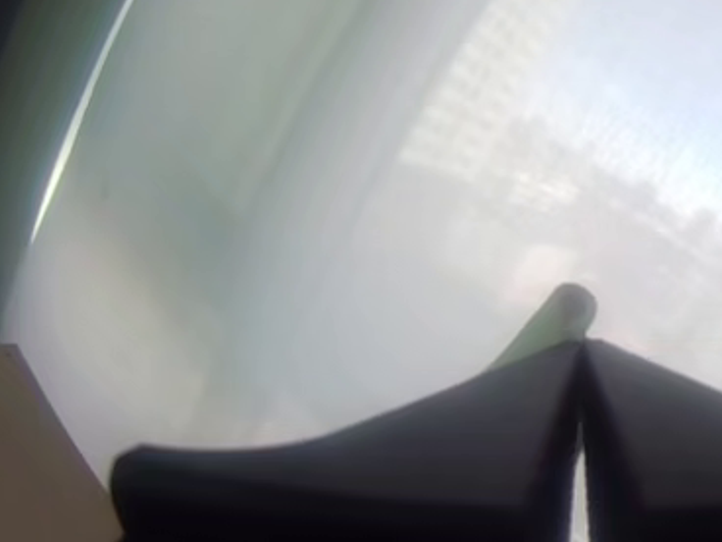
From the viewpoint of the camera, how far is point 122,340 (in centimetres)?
110.5

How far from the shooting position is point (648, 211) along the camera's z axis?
0.620 metres

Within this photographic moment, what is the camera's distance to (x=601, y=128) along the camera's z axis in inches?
25.56

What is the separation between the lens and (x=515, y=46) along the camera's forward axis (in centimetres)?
71.0

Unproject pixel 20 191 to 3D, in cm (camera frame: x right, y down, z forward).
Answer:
(-78.6, -14.2, 137.9)

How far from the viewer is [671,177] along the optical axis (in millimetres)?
606

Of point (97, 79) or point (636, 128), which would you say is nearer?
point (636, 128)

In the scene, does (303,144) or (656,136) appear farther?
(303,144)

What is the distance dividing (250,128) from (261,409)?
1.259 ft

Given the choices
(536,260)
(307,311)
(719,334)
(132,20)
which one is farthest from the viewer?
(132,20)

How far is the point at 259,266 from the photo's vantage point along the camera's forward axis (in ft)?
3.015

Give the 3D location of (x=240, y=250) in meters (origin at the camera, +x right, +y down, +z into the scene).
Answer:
(-0.171, -0.025, 0.943)

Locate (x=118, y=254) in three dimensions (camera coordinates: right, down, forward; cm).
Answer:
(-42.5, -1.6, 111.9)

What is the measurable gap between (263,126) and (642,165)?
52.6 centimetres

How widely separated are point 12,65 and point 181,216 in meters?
0.868

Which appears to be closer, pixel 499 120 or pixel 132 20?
pixel 499 120

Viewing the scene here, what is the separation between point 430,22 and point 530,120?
7.48 inches

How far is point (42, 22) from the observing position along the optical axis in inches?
55.32

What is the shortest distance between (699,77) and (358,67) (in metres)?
0.427

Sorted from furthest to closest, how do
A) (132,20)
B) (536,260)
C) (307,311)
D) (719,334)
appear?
(132,20), (307,311), (536,260), (719,334)

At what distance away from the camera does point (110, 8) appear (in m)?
1.203

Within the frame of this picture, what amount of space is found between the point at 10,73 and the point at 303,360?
1175 millimetres

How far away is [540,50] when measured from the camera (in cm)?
69.2
